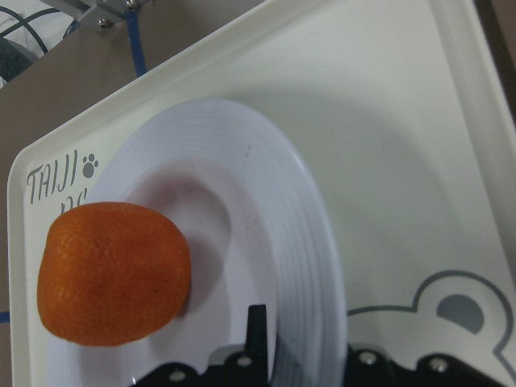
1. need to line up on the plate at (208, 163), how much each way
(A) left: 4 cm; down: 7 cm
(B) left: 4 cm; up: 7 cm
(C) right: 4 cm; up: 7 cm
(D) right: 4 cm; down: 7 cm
(B) left: 4 cm; up: 7 cm
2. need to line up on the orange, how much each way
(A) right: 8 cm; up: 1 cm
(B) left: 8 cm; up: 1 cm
(B) left: 8 cm; up: 1 cm
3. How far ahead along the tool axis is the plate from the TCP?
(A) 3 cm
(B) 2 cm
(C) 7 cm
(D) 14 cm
(A) 3 cm
